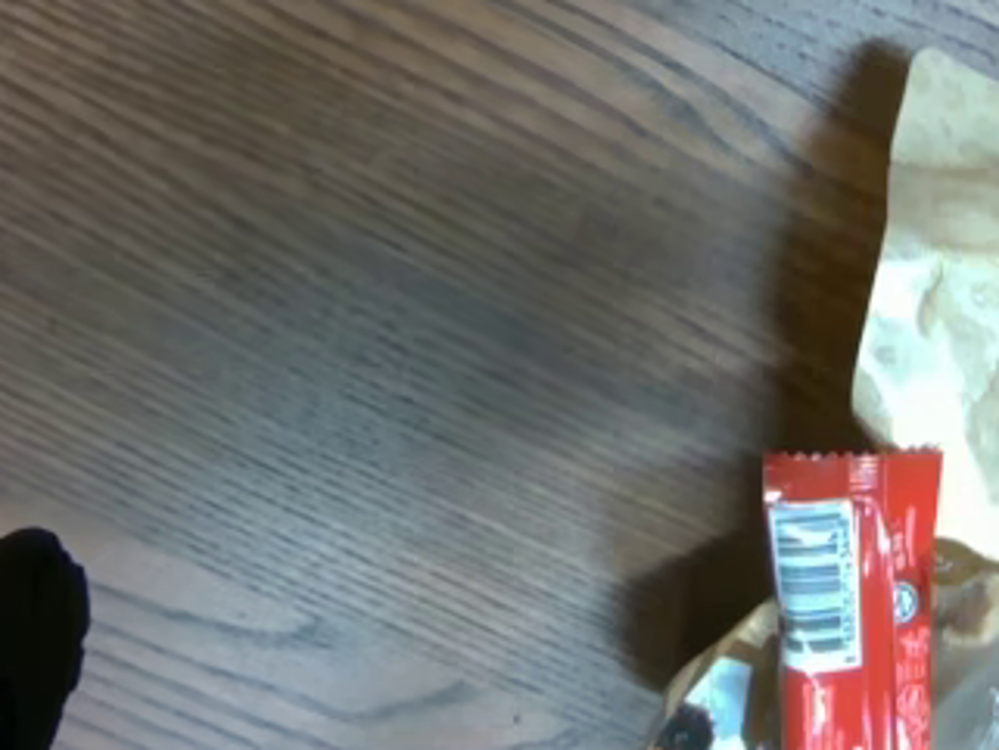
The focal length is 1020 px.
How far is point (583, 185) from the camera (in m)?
0.22
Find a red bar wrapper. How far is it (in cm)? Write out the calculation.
Position in the image: (851, 505)
Endpoints: (782, 620), (928, 620)
Size in the image = 928 - 782 = 146 px
True size ≈ 2.8 cm
Distance from the camera = focal length · true size / size in the image = 1020 · 2.8 / 146 = 19.6 cm
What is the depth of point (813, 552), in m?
0.19
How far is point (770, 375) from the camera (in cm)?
23.0
